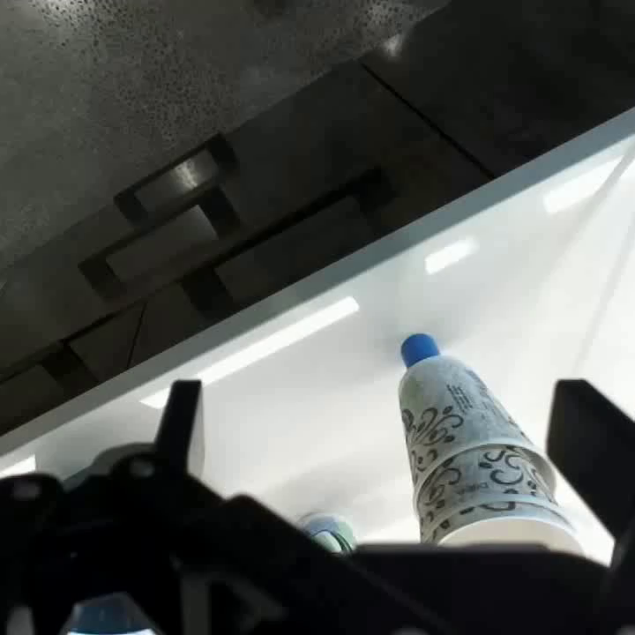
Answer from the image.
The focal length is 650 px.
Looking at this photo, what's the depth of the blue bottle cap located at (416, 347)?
51.4 cm

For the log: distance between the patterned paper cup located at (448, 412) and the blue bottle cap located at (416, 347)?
11.2 cm

